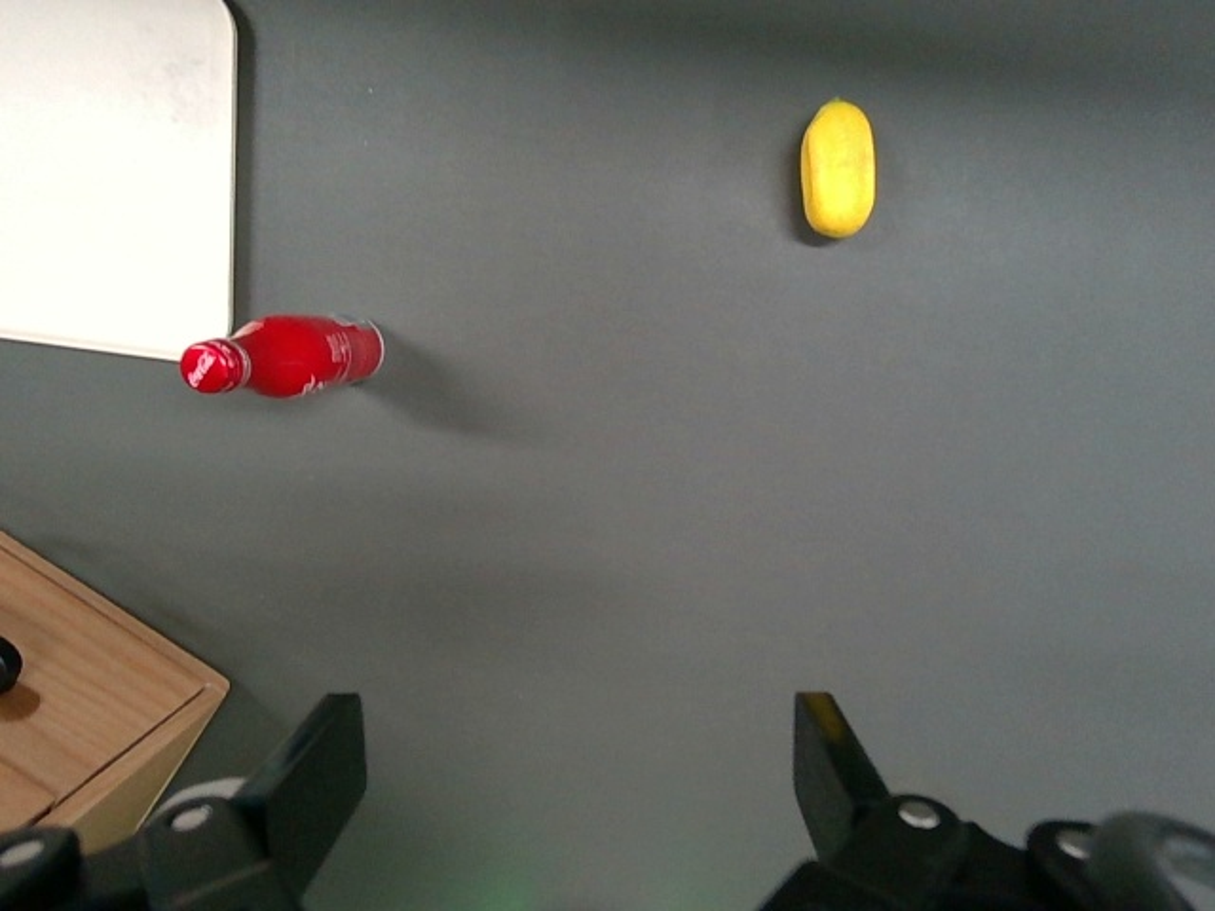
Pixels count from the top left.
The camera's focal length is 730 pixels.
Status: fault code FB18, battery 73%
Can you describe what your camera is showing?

I see a grey surface with a red bottle, a yellow fruit-like object, part of a pale board and the corner of a wooden box, with two dark gripper fingers at the bottom.

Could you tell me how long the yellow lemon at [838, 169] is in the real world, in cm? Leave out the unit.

8.8

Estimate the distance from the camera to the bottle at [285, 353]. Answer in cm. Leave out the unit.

42.7

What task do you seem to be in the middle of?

I seem to be getting ready to pick something up from the grey surface, though the exact task isn't clear.

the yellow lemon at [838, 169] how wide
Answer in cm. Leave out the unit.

4.8

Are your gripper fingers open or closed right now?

My gripper fingers are open, with nothing between them.

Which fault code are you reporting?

I'm reporting fault code FB18.

